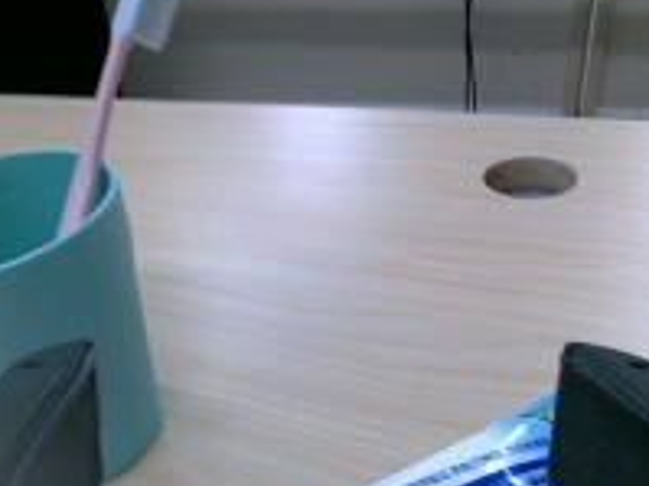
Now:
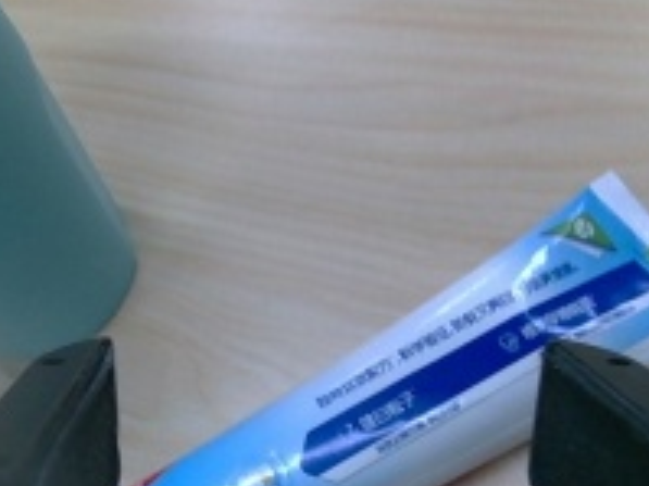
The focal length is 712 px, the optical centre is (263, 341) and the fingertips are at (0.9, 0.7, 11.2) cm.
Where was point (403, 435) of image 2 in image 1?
out of view
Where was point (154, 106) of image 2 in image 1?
[191, 312]
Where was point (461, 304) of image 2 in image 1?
[459, 455]
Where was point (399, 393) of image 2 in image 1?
out of view
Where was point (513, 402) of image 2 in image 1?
out of view
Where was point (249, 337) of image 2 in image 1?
out of view
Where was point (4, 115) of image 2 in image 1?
[92, 265]
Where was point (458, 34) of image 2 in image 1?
[445, 286]
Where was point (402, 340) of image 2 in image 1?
[409, 478]
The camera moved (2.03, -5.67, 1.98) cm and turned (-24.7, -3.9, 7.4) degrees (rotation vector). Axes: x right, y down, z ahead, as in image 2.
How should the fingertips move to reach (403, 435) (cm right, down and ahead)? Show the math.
Match in image 1: out of view, so can't triangulate
Estimated depth ≈ 17.2 cm
Right of the camera = (x − centre x) × depth ÷ focal length = (403 − 263) × 17.2 ÷ 712 = 3.4 cm
Down from the camera = (y − centre y) × depth ÷ focal length = (435 − 341) × 17.2 ÷ 712 = 2.3 cm
From the fingertips = (right, down, depth) − fingertips = (3.4, 2.3, 17.2) − (0.9, 0.7, 11.2) = (2.5, 1.6, 6.0) cm
Between the fingers? no
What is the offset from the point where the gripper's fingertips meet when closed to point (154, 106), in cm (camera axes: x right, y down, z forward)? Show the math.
Match in image 1: (191, 312)
Lens distortion: small
Without the rotation = (191, 312) rotated by (24.7, 3.9, -7.4) degrees = (210, -12)
Disparity in y = -12 − 106 = -118 px
Pixels from centre = -12 − 341 = -353 px
Depth = (focal length × move down − pixels from centre × move ahead) ÷ disparity = (712 × (-5.67) − (-353) × 1.98) ÷ (-118) = (-4037.04 − (-698.94)) ÷ (-118) = -3338.1 ÷ (-118) = 28.3 cm
Right of the camera = (x − centre x) × depth ÷ focal length = (154 − 263) × 28.3 ÷ 712 = -4.3 cm
Down from the camera = (y − centre y) × depth ÷ focal length = (106 − 341) × 28.3 ÷ 712 = -9.3 cm
From the fingertips = (right, down, depth) − fingertips = (-4.3, -9.3, 28.3) − (0.9, 0.7, 11.2) = (-5.2, -10.0, 17.1) cm
Between the fingers? no
